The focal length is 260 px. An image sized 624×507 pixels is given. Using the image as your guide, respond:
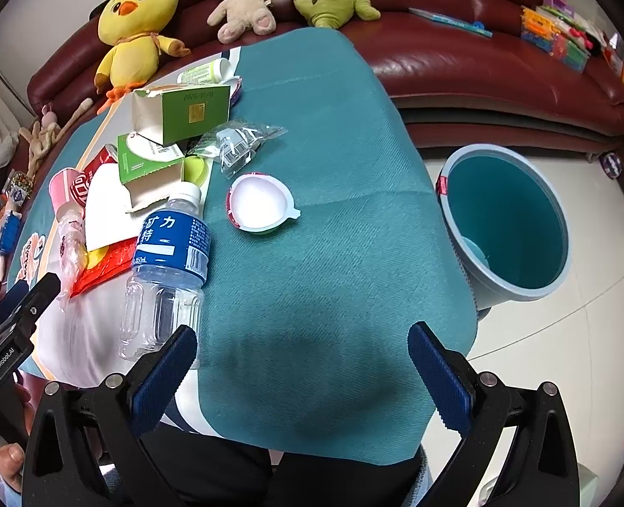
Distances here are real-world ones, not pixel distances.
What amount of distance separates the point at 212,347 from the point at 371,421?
13.8 centimetres

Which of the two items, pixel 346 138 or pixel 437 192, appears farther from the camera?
pixel 437 192

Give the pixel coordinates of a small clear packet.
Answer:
[243, 142]

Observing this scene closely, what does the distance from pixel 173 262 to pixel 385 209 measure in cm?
17.5

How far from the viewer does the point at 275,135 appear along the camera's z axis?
0.761 ft

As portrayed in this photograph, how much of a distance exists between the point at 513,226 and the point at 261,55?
0.57m

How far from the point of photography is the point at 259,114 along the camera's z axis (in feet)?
0.96

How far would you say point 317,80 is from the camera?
0.31 m

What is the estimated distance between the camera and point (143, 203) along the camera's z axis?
8.40 inches

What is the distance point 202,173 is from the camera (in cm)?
25.7

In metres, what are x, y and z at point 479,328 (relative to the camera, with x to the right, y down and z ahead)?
(0.476, 0.211, 0.596)

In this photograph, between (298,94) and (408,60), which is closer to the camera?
(298,94)

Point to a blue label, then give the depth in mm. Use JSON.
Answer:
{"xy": [172, 244], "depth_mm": 172}

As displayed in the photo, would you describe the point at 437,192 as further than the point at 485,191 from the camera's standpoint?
No

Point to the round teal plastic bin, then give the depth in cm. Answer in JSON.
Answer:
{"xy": [511, 219], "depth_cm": 35.5}

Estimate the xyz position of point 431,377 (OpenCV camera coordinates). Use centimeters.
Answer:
(4.5, 4.6, 8.1)

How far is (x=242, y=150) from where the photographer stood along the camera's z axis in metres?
0.22

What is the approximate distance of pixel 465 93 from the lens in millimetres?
479

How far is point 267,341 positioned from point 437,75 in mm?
658

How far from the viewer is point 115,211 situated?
0.21 metres
